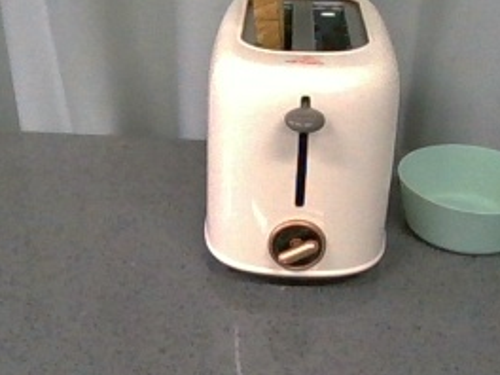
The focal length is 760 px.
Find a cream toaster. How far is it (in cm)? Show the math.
Location: (303, 116)
Edges: (207, 130), (394, 137)
Size in the image = √((394 - 207)² + (137 - 130)²) = 187 px
Real size ≈ 12.4 cm
Depth = focal length × real size / size in the image = 760 × 12.4 / 187 = 50.4 cm
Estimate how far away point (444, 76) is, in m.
0.71
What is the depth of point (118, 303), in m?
0.54
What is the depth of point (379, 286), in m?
0.56
